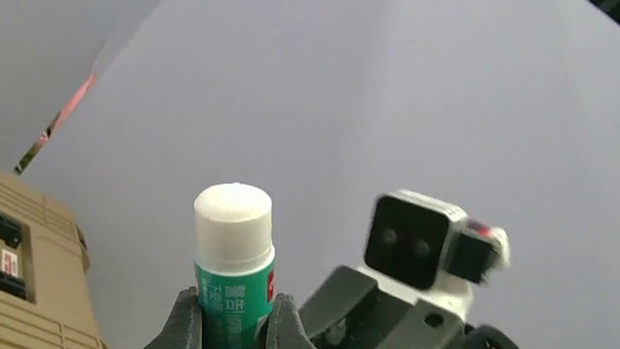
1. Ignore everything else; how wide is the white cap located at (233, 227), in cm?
~1.7 centimeters
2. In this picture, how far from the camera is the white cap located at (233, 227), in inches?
~4.4 inches
